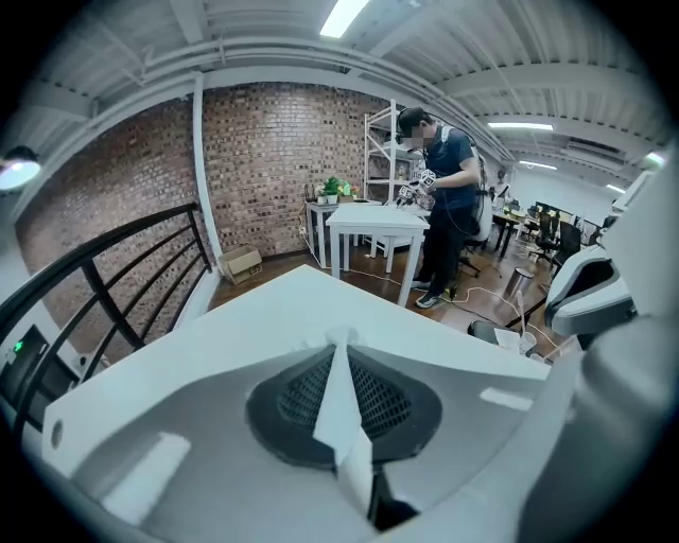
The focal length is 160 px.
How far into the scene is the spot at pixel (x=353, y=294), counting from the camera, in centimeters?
31.7 centimeters
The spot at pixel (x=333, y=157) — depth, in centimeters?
191.9 centimeters
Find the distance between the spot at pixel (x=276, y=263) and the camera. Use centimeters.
212.7 centimeters
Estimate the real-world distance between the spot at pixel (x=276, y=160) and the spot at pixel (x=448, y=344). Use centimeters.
225.5 centimeters
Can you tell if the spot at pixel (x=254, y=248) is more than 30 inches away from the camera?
yes
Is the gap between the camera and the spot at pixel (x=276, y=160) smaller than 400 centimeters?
yes
